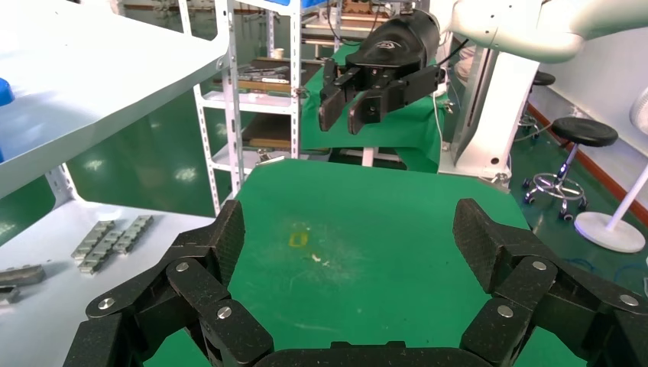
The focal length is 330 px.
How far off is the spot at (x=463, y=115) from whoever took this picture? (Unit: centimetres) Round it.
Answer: 200 centimetres
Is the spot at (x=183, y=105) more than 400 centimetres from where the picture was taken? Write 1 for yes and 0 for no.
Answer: 0
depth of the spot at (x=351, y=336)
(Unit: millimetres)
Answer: 443 millimetres
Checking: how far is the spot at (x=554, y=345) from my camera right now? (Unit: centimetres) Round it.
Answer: 46 centimetres
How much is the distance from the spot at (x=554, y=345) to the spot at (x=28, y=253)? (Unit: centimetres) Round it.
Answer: 97 centimetres
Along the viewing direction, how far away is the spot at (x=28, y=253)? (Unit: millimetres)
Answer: 691 millimetres
